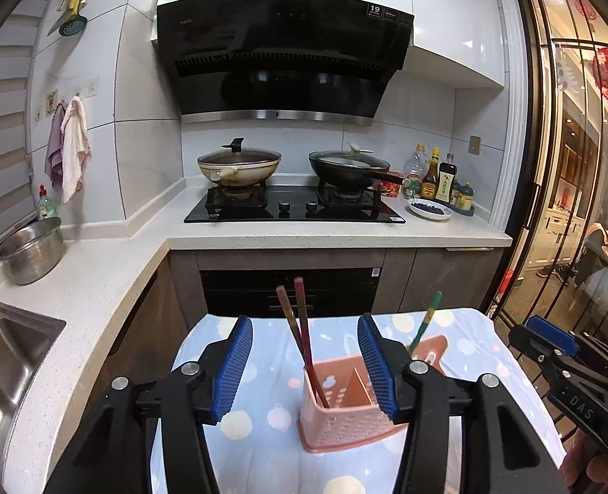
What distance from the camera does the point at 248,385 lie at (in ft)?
1.136

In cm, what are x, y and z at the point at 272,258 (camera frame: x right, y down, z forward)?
(-9.3, 3.4, 74.2)

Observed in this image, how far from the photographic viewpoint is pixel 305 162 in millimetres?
1182

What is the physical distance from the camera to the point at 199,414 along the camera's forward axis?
6.1 centimetres

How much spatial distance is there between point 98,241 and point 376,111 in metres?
1.304

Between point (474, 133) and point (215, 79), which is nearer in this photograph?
point (215, 79)

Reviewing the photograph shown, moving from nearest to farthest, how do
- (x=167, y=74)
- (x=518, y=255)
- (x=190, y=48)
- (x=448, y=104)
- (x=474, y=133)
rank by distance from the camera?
1. (x=190, y=48)
2. (x=167, y=74)
3. (x=518, y=255)
4. (x=474, y=133)
5. (x=448, y=104)

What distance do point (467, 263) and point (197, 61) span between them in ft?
4.212

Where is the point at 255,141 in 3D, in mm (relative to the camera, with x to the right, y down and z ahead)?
(-230, -500, 1106)

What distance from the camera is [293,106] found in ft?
3.239

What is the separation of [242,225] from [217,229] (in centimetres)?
8.1

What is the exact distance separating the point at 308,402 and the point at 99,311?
1.420 ft

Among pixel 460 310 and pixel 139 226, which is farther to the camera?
pixel 139 226

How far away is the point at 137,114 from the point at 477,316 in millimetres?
1145

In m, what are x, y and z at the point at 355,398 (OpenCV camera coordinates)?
(0.062, 0.179, 0.257)

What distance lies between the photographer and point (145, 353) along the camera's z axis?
0.489 metres

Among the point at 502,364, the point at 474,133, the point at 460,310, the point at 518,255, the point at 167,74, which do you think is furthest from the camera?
the point at 474,133

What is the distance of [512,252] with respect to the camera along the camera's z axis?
87.5cm

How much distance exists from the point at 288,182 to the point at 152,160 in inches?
25.33

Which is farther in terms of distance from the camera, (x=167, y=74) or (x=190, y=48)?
(x=167, y=74)

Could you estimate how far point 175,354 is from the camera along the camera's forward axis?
26.99 inches

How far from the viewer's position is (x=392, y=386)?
0.070 metres

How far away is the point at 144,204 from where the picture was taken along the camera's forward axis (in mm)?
751
